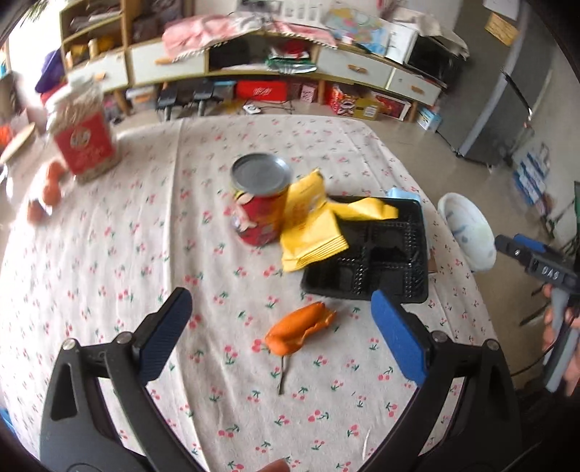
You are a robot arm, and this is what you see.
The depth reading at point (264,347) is 17.8 cm.
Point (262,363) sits 17.0 cm from the camera.
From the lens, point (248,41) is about 86.3 cm away.
